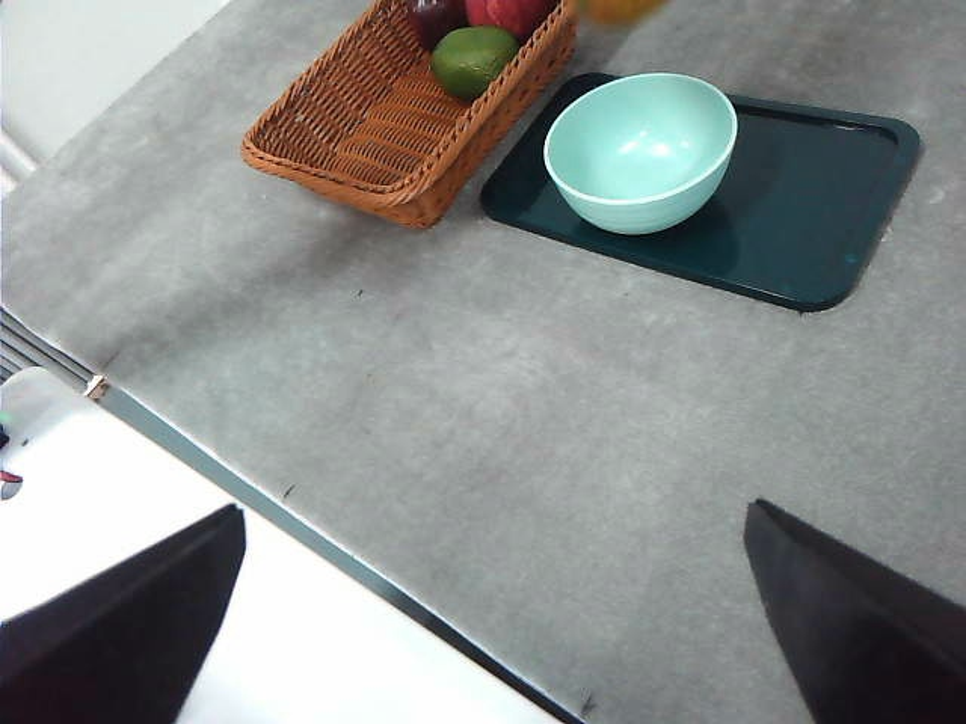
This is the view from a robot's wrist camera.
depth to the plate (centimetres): 43.8
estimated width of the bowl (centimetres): 11.7
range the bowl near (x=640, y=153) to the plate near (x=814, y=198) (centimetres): 11.9
